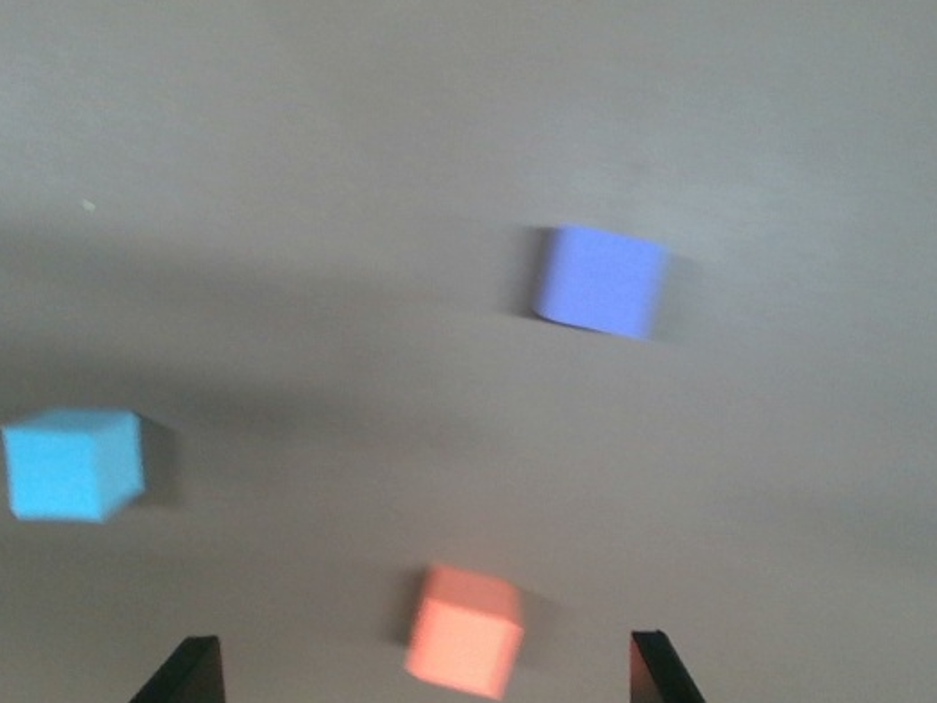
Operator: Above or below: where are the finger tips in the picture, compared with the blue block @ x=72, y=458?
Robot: In the picture, the finger tips are below the blue block @ x=72, y=458.
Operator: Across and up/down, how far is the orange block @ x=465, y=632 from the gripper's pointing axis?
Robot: The gripper should go 0.9 centimeters to the right and 14.2 centimeters down.
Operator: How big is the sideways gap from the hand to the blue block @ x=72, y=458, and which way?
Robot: 24.9 centimeters to the left or so.
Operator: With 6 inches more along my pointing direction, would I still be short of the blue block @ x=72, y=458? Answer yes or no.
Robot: yes
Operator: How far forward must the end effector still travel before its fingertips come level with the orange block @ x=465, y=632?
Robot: 30.3 centimeters.
